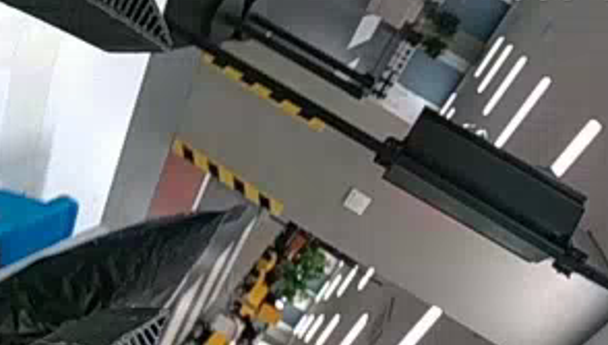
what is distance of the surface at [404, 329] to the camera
211.3 in

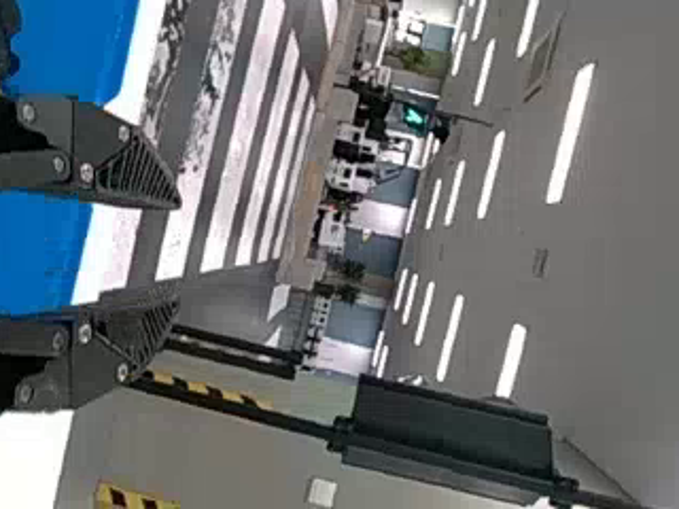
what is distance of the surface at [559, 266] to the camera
147.0 in

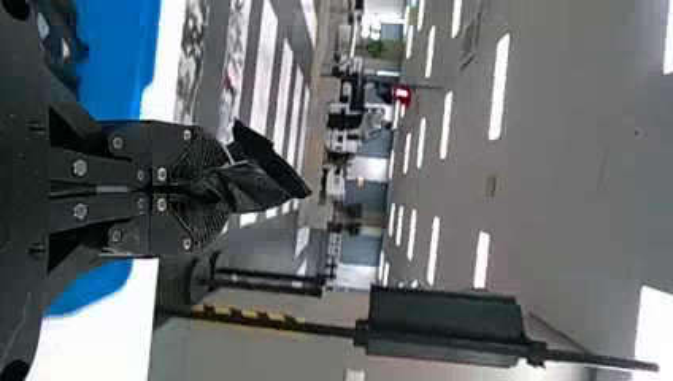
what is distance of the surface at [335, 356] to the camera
88.3 in

